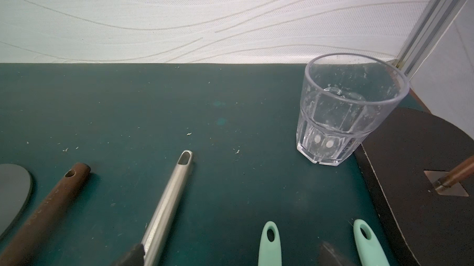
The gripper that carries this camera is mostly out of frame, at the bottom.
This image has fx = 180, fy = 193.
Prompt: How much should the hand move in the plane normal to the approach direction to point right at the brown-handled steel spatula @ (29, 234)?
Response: left: 19.2 cm, down: 5.3 cm

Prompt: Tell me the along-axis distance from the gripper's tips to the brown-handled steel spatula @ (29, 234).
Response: 5.4 cm

